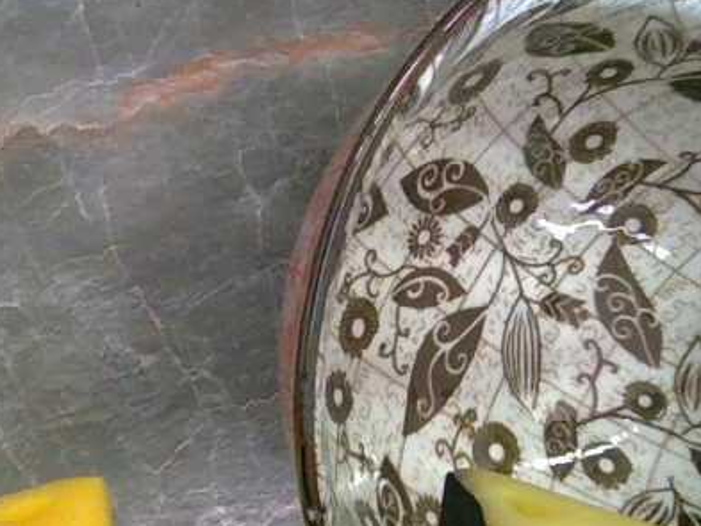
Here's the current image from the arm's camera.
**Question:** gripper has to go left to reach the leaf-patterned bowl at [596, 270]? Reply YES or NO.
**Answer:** NO

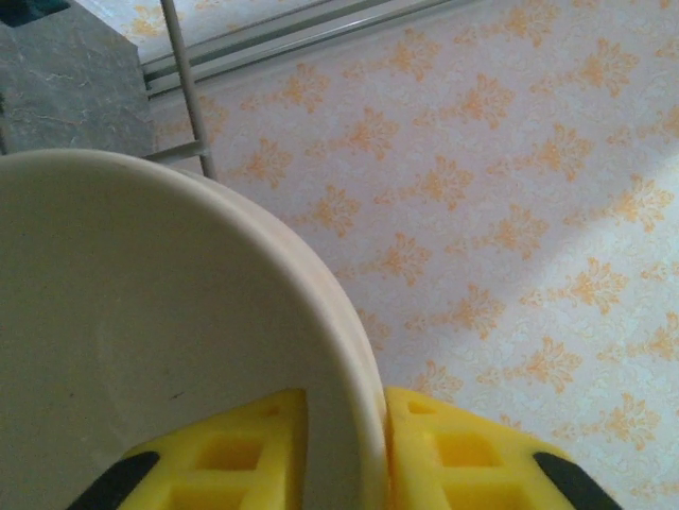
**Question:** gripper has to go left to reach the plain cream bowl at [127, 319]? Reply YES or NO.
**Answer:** YES

